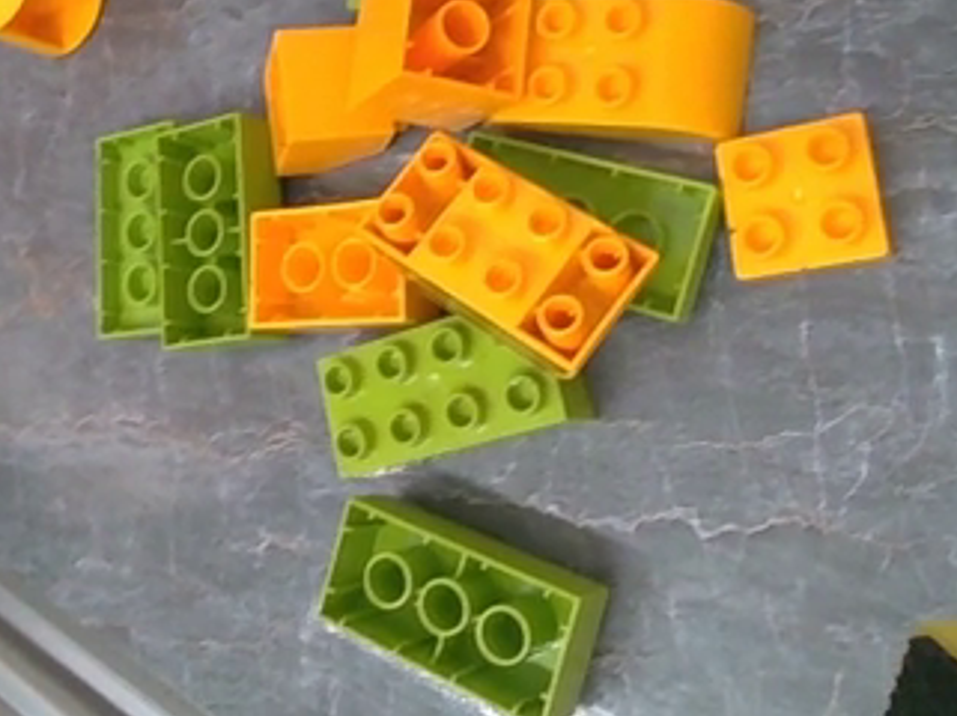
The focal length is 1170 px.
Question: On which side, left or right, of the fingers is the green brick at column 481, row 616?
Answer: Confirmed: right.

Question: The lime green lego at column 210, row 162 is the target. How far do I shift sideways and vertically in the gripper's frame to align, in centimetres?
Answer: It's 3.2 cm to the left and 5.6 cm down.

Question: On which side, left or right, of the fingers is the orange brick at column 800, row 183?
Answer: I'm going with right.

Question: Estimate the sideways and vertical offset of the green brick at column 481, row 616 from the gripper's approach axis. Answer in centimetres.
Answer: The in-plane displacement from the gripper axis to the green brick at column 481, row 616 amounts to 3.7 cm to the right and 12.4 cm down.

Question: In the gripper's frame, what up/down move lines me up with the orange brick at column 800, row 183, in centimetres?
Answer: For the arm to point straight at the orange brick at column 800, row 183, its up/down shift in the end effector's frame is 2.8 cm down.

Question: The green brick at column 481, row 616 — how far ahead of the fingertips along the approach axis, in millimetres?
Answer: Close to 134 mm.

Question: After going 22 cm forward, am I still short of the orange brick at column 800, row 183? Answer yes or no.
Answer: No

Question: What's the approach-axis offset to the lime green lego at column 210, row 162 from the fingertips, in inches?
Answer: 9.6 in or so.

